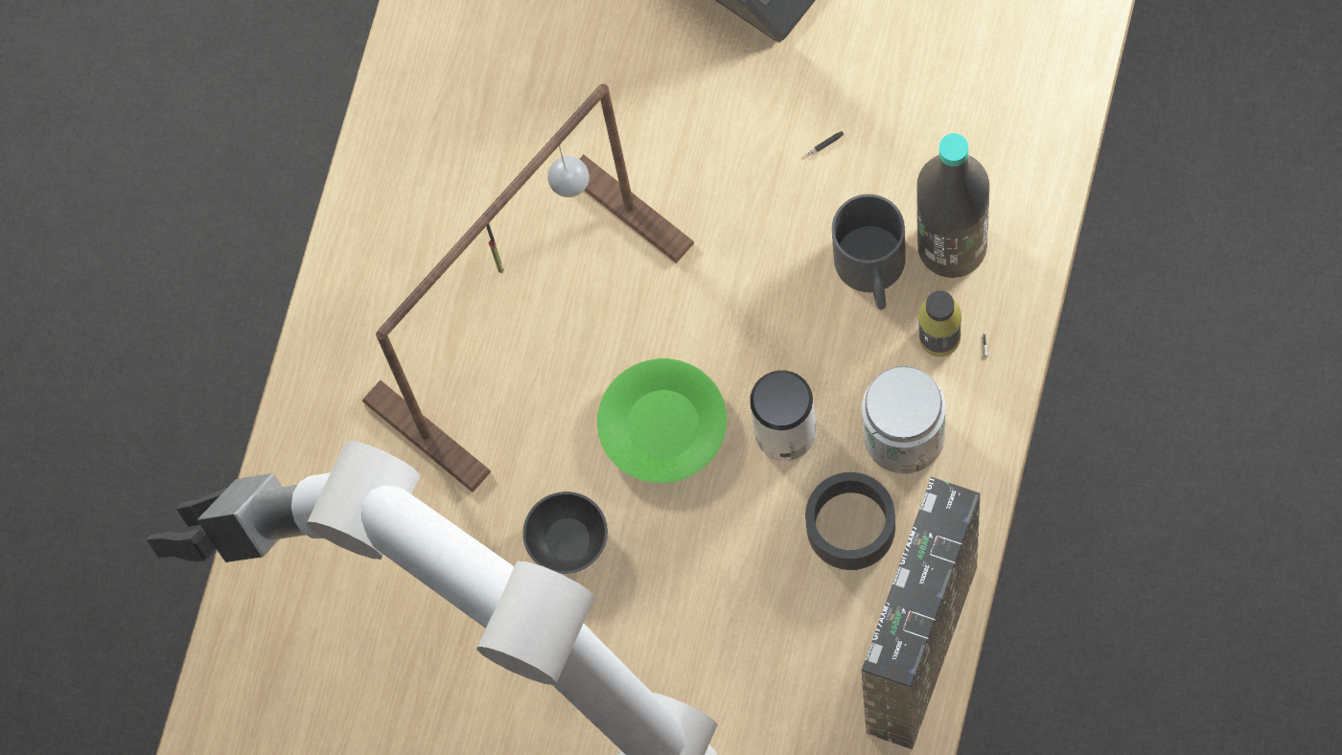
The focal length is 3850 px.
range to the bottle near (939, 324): 4.07m.
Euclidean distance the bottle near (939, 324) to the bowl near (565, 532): 0.46m.
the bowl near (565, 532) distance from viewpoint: 4.12m.
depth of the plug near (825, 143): 4.23m.
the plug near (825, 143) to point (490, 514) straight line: 0.55m.
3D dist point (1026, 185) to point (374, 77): 0.74m.
